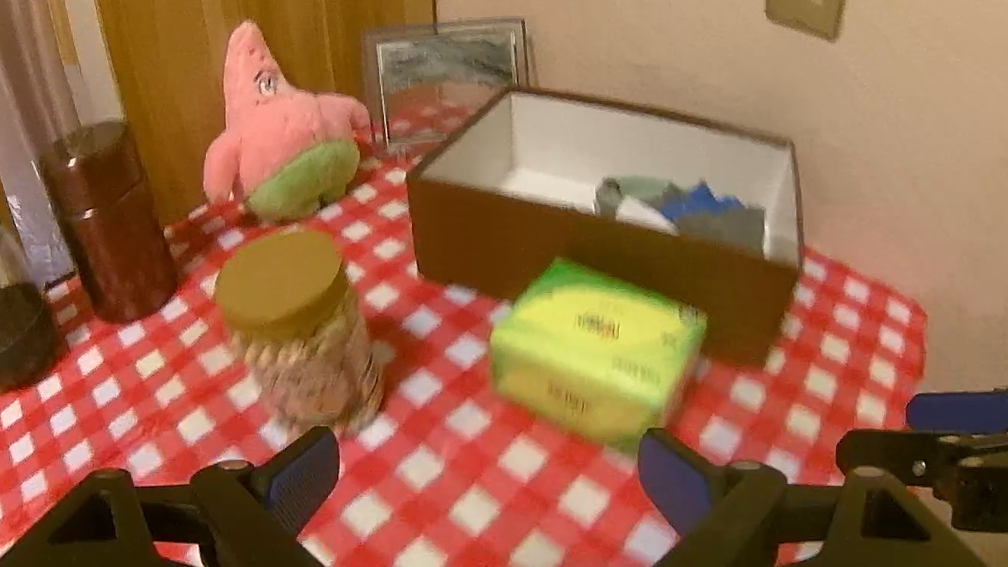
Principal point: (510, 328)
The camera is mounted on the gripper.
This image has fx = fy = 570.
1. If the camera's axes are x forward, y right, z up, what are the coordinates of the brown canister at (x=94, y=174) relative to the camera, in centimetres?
(43.1, -37.0, 11.6)
